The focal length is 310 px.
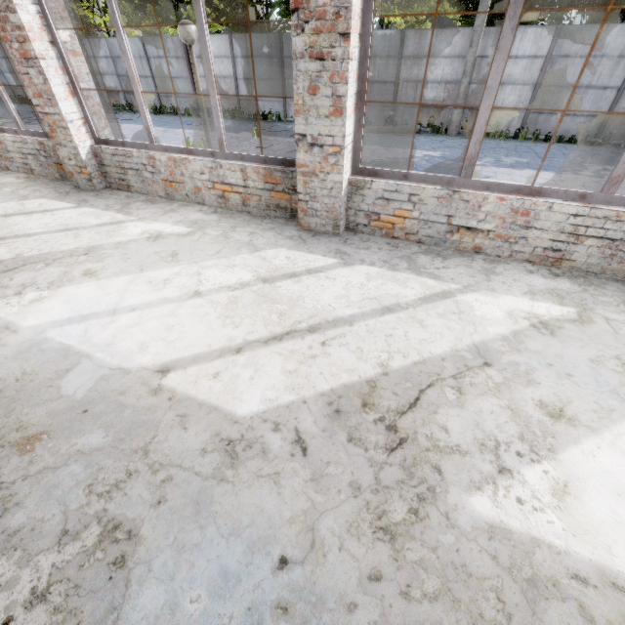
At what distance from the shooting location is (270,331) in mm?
2750

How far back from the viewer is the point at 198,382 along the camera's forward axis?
91.9 inches

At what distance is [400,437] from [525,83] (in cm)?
1750

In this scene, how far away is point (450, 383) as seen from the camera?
91.0 inches

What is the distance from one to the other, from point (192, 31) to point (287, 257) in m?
4.52

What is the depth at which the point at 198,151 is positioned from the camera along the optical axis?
4.57 m

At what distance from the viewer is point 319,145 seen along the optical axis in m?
3.53

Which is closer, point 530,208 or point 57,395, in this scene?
point 57,395

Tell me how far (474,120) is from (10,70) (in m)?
33.0

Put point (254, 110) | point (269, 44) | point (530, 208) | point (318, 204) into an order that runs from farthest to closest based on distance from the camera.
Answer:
point (254, 110)
point (269, 44)
point (318, 204)
point (530, 208)

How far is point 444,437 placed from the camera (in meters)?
1.99

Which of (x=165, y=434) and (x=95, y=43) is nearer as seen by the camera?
(x=165, y=434)

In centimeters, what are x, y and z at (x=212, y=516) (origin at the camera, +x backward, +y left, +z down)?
(-166, 53, 108)

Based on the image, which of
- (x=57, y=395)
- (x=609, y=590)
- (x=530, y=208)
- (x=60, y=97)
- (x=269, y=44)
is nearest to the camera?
(x=609, y=590)

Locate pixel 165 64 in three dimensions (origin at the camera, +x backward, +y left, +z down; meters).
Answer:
(-18.69, 8.79, -14.80)

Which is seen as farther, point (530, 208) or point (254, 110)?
point (254, 110)

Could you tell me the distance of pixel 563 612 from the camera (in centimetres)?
137

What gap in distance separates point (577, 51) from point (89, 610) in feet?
63.3

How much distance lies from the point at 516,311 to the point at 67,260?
492 centimetres

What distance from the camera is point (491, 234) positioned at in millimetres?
3562

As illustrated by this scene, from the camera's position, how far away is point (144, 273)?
347 cm

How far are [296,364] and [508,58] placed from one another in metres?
17.3

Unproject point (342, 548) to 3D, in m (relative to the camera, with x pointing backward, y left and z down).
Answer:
(-1.55, -0.15, 1.17)
